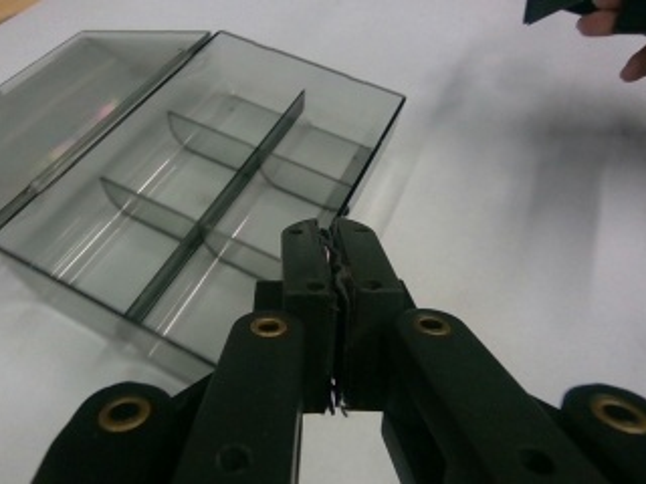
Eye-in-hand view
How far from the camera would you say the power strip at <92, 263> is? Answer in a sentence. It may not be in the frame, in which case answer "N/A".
N/A
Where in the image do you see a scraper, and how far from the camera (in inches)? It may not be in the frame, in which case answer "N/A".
N/A
Is the box at <198, 216> nearer to the camera than the spot at <370, 323>, or the other way round? Answer in a sentence. It may not be in the frame, in which case answer "N/A".
Pretty sure it's the spot at <370, 323>.
